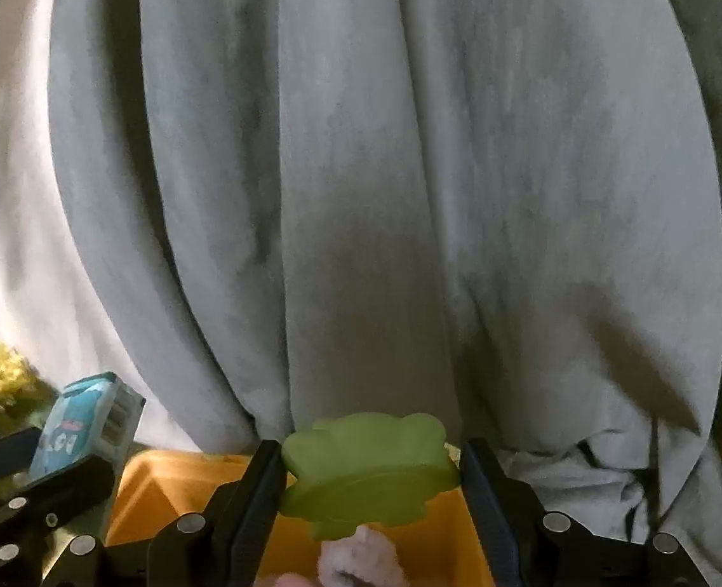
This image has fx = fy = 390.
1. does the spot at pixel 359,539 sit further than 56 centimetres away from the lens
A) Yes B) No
B
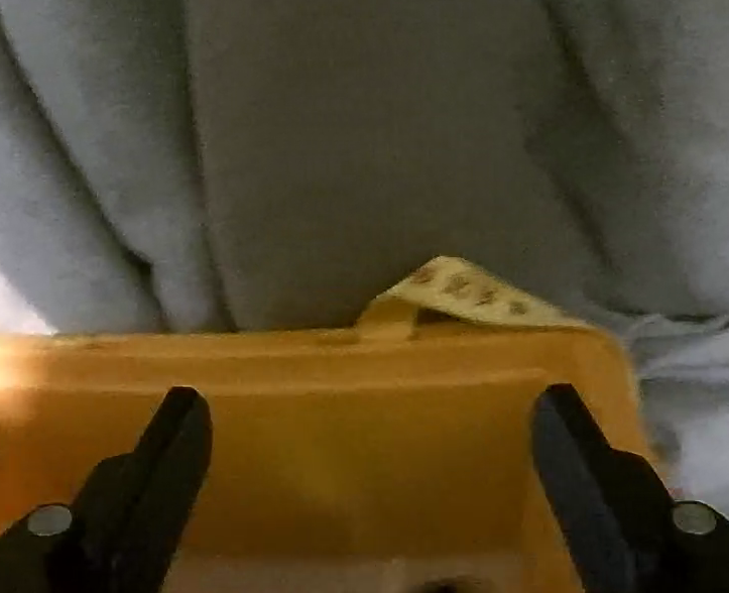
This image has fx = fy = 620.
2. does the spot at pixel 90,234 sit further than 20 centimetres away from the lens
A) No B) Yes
B
